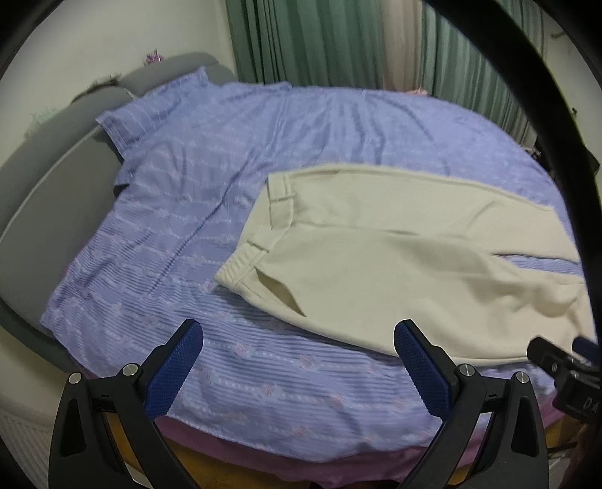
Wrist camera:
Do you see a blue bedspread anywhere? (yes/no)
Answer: yes
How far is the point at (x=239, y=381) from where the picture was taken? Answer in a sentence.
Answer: Seen from the camera, the point at (x=239, y=381) lies at a depth of 26.3 cm.
